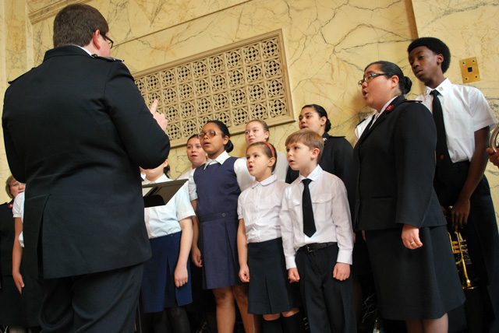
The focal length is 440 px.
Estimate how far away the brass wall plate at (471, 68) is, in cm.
318.4
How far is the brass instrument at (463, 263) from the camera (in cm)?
244.7
